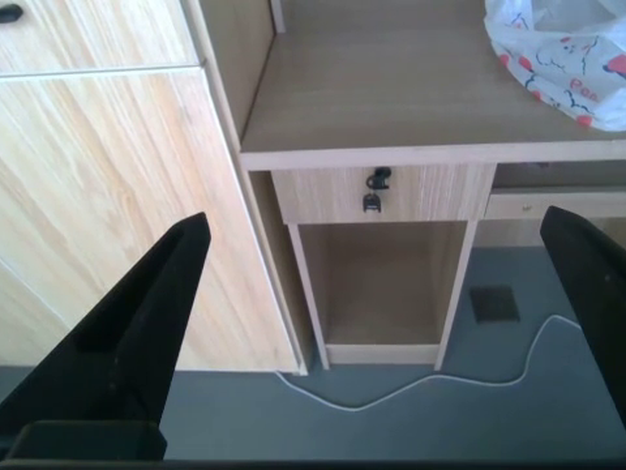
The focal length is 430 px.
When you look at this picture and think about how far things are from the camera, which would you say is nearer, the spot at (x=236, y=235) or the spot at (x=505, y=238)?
The spot at (x=236, y=235).
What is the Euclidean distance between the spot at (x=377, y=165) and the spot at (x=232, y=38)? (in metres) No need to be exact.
About 0.22 m.
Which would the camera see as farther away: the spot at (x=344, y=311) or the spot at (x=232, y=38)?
The spot at (x=344, y=311).
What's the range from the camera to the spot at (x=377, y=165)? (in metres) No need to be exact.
About 0.52 m.
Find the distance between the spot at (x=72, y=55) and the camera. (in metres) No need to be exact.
About 0.44 m.
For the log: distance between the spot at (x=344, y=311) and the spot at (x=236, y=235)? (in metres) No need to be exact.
About 0.45 m.
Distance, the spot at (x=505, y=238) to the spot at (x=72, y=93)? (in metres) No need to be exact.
About 1.09 m.
